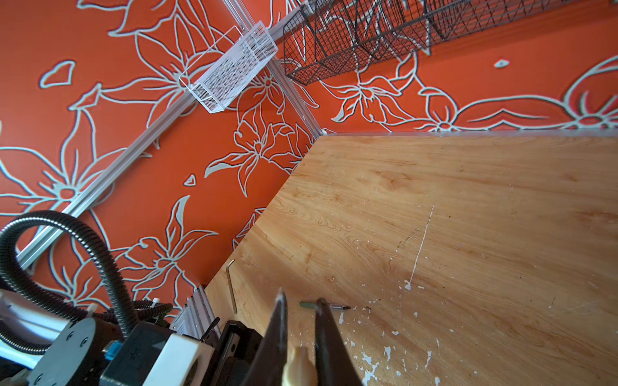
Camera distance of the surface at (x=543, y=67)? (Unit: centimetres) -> ~37.5 cm
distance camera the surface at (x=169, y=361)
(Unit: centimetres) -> ~12.5 cm
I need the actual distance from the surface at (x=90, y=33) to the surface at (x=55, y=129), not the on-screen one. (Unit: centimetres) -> ~23.6 cm
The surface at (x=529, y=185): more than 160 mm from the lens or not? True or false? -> True
